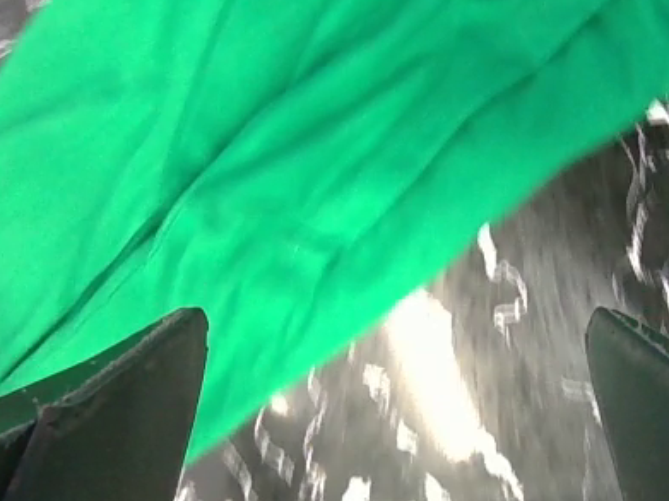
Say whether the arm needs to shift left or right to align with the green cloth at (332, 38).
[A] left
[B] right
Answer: A
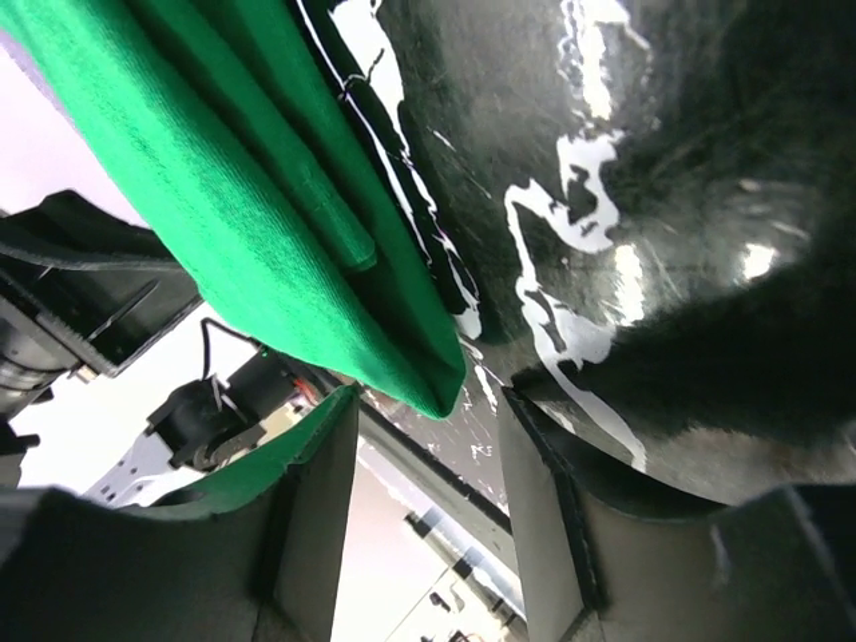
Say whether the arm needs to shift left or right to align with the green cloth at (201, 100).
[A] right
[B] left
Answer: B
